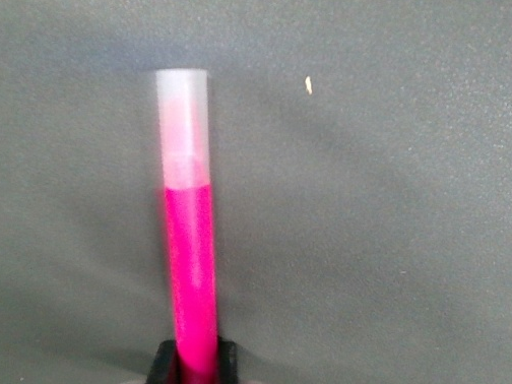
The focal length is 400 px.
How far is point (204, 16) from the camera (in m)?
0.119
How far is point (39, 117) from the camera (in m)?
0.132
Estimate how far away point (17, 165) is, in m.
0.138
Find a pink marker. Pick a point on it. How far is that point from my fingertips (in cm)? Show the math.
Where the fingertips would meet: at (198, 382), depth: about 16.4 cm
Pink marker: at (187, 280), depth: about 13.6 cm
Ahead = object depth - fingertip depth = 13.6 - 16.4 = -2.8 cm
Right of the fingertips: about -0.2 cm
Down from the fingertips: about -4.6 cm
Distance = sqrt(ahead^2 + right^2 + down^2) = sqrt((-2.8)^2 + (-0.2)^2 + (-4.6)^2) = 5.4 cm
